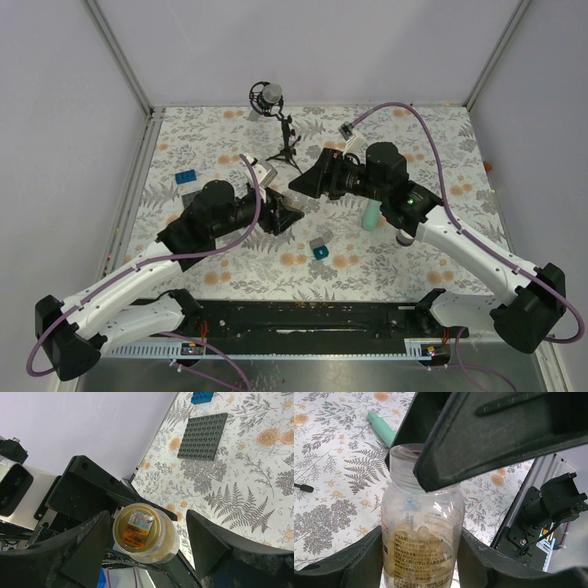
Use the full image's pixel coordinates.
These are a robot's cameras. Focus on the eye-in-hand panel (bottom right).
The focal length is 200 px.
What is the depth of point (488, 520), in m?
0.477
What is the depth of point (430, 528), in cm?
10.1
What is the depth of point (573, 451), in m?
0.643
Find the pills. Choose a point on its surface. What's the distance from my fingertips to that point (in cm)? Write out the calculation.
Where the fingertips would meet: pixel (420, 530), depth: about 14.9 cm
Pills: pixel (420, 586), depth: about 11.4 cm
Forward = object depth - fingertip depth = 11.4 - 14.9 = -3.5 cm
Right of the fingertips: about 0.1 cm
Down from the fingertips: about 2.8 cm
Straight-line distance = sqrt(forward^2 + right^2 + down^2) = sqrt((-3.5)^2 + 0.1^2 + 2.8^2) = 4.5 cm
